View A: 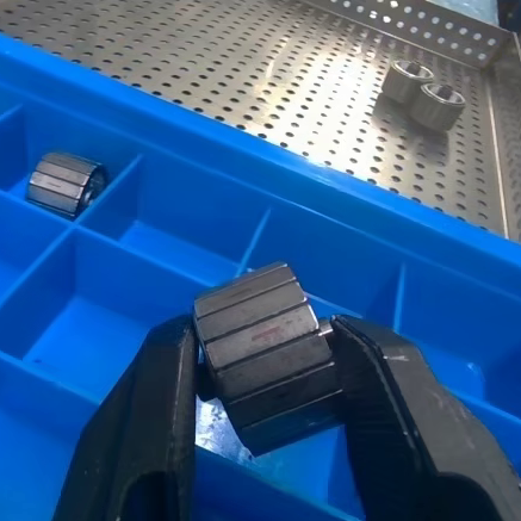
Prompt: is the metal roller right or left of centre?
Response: right

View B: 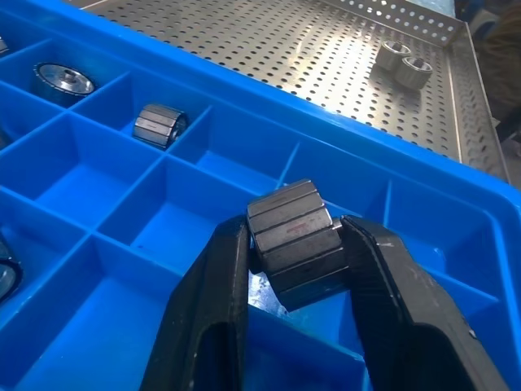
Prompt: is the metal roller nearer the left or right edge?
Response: right

